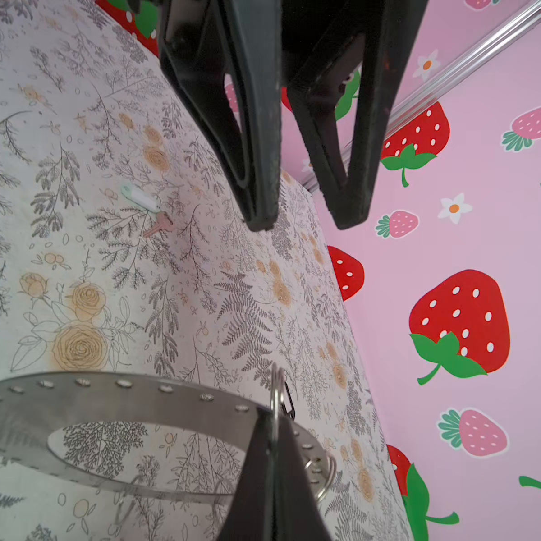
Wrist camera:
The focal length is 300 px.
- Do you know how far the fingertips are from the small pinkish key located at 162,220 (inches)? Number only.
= 12.6
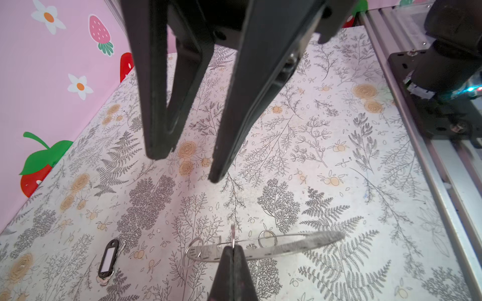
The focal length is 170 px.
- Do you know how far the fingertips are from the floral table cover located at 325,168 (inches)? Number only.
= 8.6
